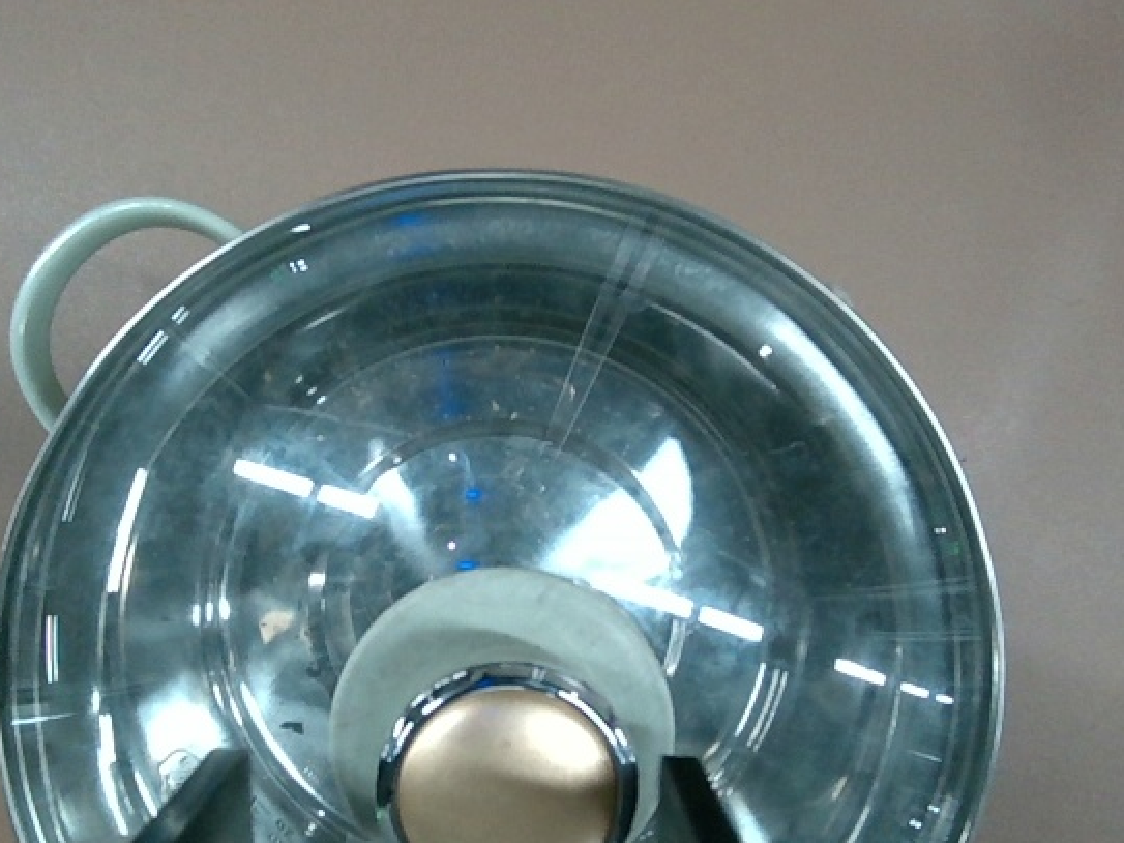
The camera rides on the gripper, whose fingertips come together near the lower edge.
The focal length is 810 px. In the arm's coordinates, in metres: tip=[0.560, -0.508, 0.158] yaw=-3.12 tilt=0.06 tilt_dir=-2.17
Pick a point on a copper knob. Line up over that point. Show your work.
Copper knob: pixel (510, 786)
Going straight down, the gripper lands at: (455, 807)
Offset right in the picture: about 0.010 m
Offset up in the picture: about 0.018 m
Picture right, in the arm's axes = (cos(yaw), sin(yaw)) = (cos(-3.12), sin(-3.12)) = (-1.000, -0.022)
Picture up, in the arm's axes = (-sin(yaw), cos(yaw)) = (0.022, -1.000)
Move = offset right * picture right + offset up * picture up = 0.010 * (-1.000, -0.022) + 0.018 * (0.022, -1.000) = (-0.010, -0.018) m
Target = tip + move = (0.560, -0.508) + (-0.010, -0.018) = (0.550, -0.526) m
Distance to move = sqrt((-0.010)^2 + (-0.018)^2) = 0.021 m
Lined up already (within 0.02 m)? 0.021 >= 0.02, so no
